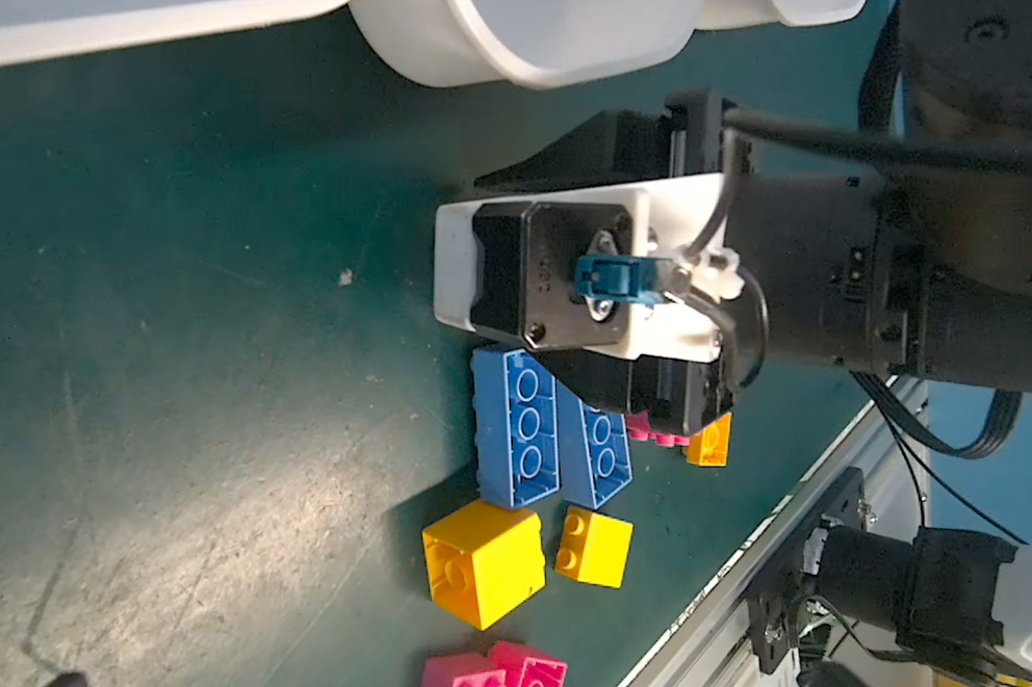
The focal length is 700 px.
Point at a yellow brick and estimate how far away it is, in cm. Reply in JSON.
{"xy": [484, 548], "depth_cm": 27.5}
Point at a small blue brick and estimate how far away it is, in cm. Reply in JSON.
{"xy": [518, 392], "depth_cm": 29.8}
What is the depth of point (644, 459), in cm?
40.0
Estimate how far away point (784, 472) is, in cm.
52.4
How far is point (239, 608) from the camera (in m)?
0.239
